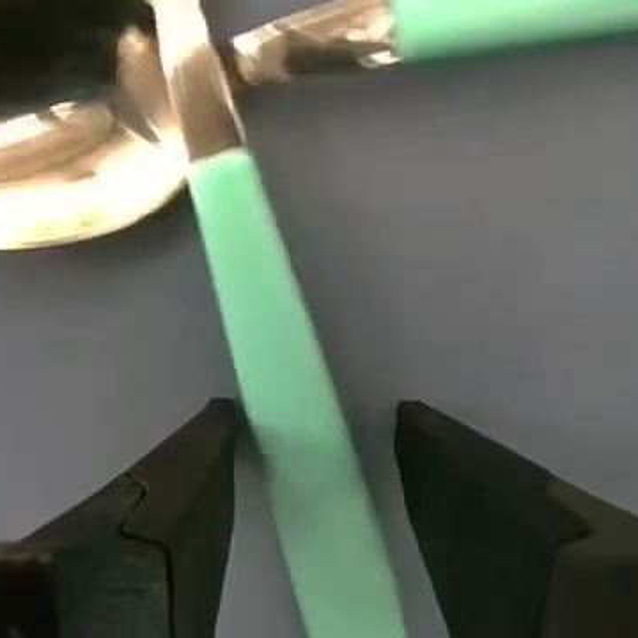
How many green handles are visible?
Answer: Two green handles are visible.
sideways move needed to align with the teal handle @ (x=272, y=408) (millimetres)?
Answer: left 9 mm
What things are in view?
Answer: Two green-handled utensils with gold metal parts, a grey surface, dark gripper fingers
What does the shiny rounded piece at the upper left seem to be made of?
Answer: It seems to be made of polished, gold-coloured metal.
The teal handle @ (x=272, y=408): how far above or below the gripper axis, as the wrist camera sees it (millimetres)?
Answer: up 10 mm
